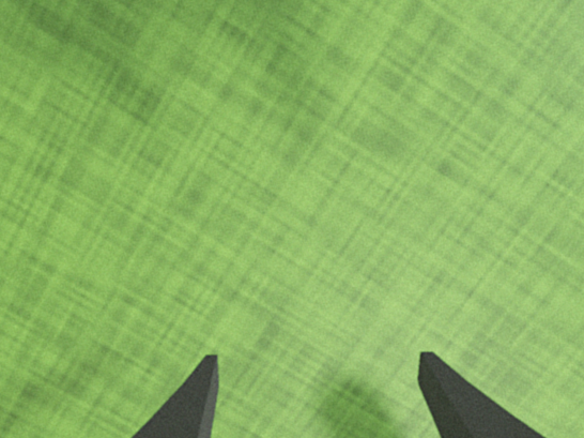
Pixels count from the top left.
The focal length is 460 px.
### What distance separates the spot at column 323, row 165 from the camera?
17.6 centimetres.

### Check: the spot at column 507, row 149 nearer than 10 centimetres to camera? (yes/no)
No.

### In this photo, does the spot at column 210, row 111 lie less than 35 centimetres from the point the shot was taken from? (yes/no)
Yes.

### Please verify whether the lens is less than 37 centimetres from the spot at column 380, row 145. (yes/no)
Yes.

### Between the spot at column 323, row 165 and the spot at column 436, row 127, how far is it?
4.5 centimetres.

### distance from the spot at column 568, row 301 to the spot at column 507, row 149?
6.8 centimetres.

